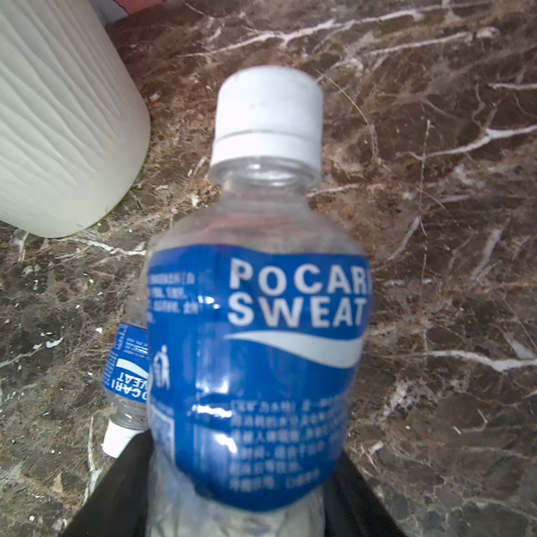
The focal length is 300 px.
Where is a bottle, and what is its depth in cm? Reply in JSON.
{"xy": [261, 289], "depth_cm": 6.0}
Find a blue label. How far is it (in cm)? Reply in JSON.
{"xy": [258, 321], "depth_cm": 5.9}
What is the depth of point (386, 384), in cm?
22.0
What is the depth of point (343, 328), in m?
0.06
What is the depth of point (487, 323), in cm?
21.2
